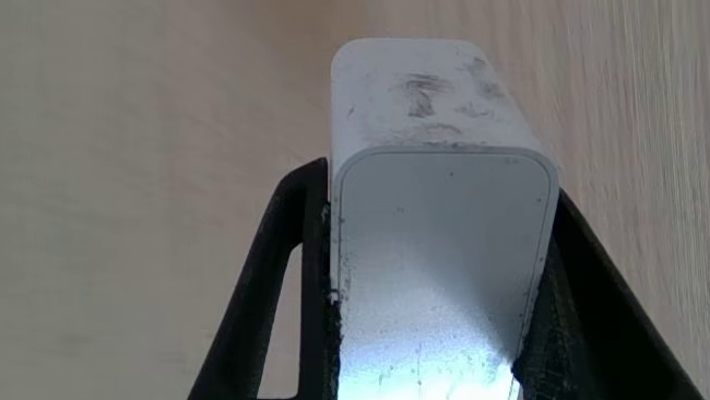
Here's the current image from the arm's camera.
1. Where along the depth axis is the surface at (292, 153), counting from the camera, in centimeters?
The camera is separated from the surface at (292, 153) by 19.0 centimeters.
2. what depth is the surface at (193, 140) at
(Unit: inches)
Relative to the camera, the surface at (193, 140) sits at a depth of 7.5 inches.
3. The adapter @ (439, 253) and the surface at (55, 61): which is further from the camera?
Of the adapter @ (439, 253) and the surface at (55, 61), the more remote from the camera is the surface at (55, 61).
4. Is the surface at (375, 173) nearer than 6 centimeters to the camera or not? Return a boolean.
False
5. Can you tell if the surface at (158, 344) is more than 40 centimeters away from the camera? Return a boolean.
False
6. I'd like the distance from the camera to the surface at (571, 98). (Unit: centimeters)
The surface at (571, 98) is at a depth of 18.9 centimeters.
